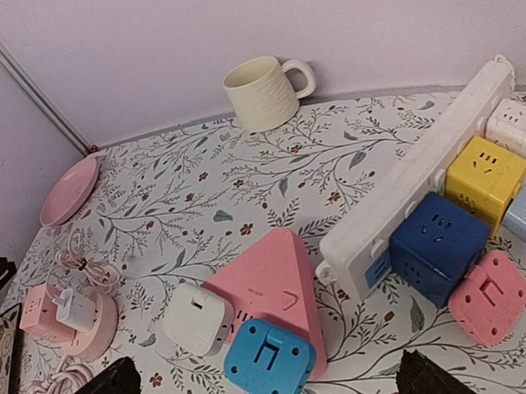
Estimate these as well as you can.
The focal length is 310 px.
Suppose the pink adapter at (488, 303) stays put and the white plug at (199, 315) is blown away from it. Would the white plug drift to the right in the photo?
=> no
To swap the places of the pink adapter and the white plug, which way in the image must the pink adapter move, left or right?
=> left
